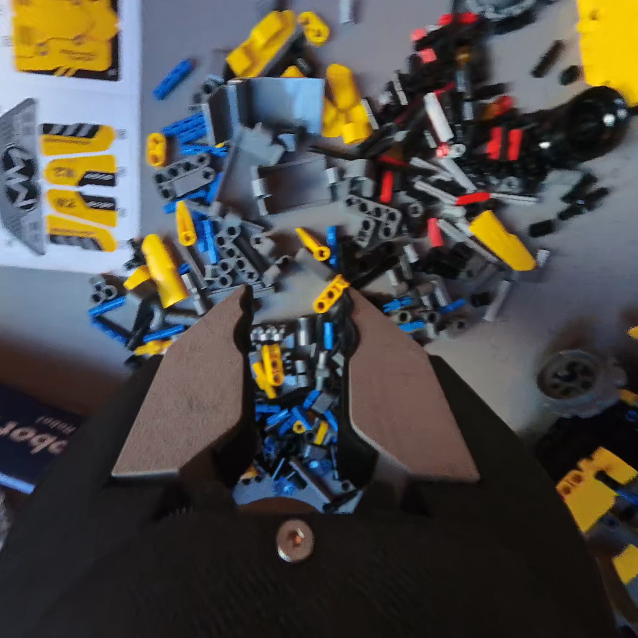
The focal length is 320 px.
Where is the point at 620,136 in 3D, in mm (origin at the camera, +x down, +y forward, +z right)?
(-84, 156, 138)

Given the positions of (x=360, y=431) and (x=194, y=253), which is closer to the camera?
(x=360, y=431)

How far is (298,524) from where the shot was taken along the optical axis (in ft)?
0.171

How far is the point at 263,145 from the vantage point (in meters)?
0.154

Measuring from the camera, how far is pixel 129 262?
0.169m

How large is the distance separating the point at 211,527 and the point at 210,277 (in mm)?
140

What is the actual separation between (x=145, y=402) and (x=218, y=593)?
0.152 feet

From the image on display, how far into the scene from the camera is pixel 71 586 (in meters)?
0.043

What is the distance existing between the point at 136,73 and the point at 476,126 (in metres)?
0.174

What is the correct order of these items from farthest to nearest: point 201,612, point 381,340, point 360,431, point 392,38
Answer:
1. point 392,38
2. point 381,340
3. point 360,431
4. point 201,612

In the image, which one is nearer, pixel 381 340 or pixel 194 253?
pixel 381 340

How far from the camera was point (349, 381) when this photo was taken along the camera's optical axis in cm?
8.5

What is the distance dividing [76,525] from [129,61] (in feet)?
0.671

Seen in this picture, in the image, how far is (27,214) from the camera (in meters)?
0.166

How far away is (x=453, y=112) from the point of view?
161 mm

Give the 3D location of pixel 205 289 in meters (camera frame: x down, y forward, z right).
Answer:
(-0.017, 0.176, -0.065)

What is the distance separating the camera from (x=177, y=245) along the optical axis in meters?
0.173

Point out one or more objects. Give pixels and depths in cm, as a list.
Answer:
- sticker sheet (43,125): 15.8 cm
